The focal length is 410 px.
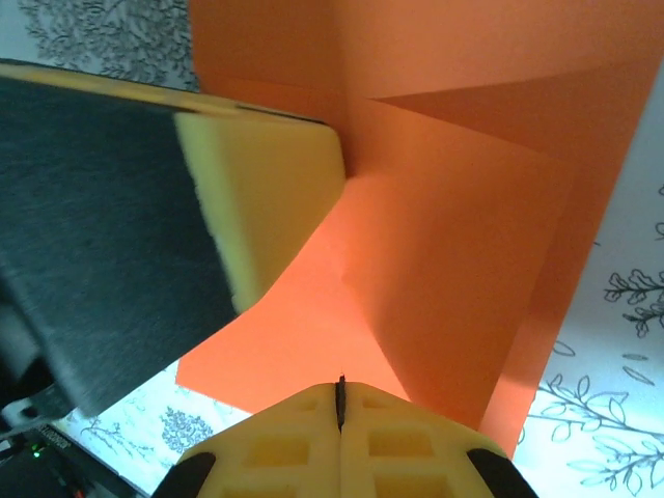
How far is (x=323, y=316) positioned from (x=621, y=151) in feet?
0.266

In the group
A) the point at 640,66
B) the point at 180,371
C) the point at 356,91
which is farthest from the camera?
the point at 180,371

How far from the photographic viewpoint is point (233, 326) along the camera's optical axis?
143 mm

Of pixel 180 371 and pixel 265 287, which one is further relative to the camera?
pixel 180 371

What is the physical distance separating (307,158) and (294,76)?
0.026 m

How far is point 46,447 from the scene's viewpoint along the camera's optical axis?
1.095 feet

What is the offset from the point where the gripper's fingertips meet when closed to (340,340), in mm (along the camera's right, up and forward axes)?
(0, 9, 25)

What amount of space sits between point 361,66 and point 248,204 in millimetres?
40

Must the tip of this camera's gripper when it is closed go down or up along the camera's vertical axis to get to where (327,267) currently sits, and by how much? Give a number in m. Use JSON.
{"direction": "up", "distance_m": 0.031}

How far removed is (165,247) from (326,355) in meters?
0.074

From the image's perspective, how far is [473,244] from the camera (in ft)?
0.283

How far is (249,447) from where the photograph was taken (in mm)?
65

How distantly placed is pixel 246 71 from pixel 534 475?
12.5 centimetres

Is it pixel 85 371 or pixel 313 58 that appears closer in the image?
pixel 85 371

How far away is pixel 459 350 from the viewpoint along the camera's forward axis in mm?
98

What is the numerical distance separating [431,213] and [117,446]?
11.30 inches

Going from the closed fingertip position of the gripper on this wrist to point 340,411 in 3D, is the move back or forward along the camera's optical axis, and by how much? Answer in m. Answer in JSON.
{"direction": "back", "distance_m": 0.018}

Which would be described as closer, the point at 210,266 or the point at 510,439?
the point at 210,266

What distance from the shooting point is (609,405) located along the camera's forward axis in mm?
86

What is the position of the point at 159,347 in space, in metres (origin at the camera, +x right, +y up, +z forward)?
(-0.030, -0.017, 0.069)

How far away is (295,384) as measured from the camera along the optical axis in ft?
0.454

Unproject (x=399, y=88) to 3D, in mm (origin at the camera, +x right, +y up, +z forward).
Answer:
(13, 32, 81)

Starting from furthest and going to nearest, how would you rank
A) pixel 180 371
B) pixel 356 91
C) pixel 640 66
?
pixel 180 371
pixel 356 91
pixel 640 66

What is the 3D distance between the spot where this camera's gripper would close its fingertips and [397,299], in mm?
28

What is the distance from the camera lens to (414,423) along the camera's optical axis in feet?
0.231

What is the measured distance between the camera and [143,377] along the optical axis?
0.231 ft

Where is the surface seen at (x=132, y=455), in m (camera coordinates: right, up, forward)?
(-0.134, -0.137, 0.265)
